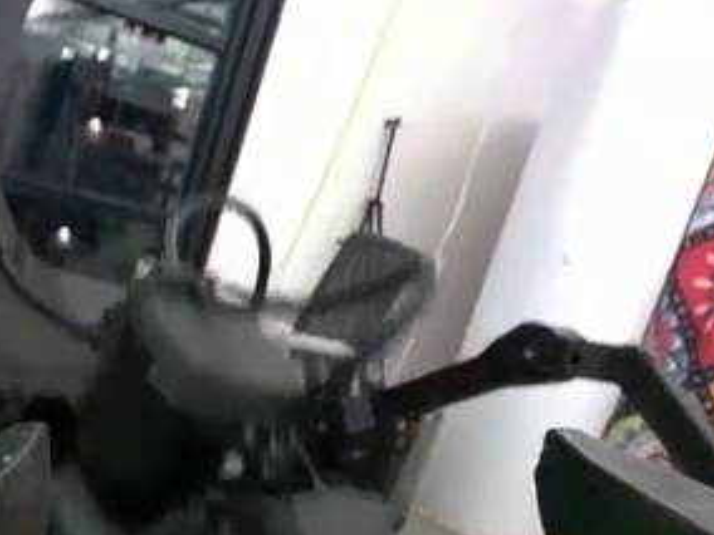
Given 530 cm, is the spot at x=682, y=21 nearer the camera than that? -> Yes
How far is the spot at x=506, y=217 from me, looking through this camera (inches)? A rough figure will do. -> 144 in
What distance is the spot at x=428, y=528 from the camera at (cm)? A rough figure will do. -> 337 cm
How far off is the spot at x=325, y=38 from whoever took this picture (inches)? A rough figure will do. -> 140 in
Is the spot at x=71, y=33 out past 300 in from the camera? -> No
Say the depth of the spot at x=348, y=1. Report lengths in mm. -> 3539 mm
